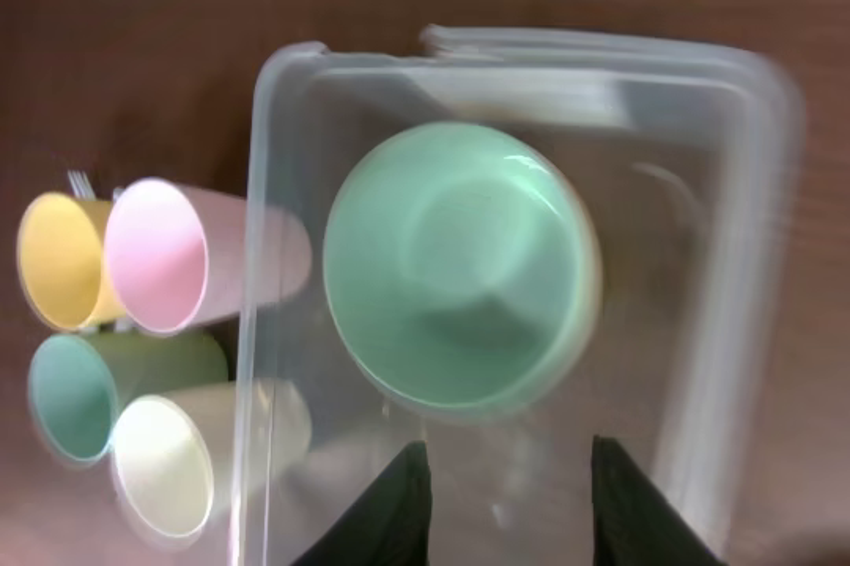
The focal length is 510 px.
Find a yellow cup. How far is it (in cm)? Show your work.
Position in the image: (60, 235)
Edges: (59, 193), (75, 329)
Span in the image = √((75 − 59)² + (329 − 193)²) = 137 px
Real span ≈ 7.8 cm
Depth = focal length × real span ÷ span in the image = 510 × 7.8 ÷ 137 = 29.0 cm
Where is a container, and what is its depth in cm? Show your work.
Position in the image: (677, 340)
Edges: (246, 290), (767, 316)
Span in the image = √((767 − 246)² + (316 − 290)²) = 522 px
Real span ≈ 22.7 cm
Depth = focal length × real span ÷ span in the image = 510 × 22.7 ÷ 522 = 22.2 cm
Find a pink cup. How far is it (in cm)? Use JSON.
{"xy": [177, 222], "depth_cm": 28.4}
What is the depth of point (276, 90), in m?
0.20
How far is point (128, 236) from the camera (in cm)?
27.3
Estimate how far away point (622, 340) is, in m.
0.25
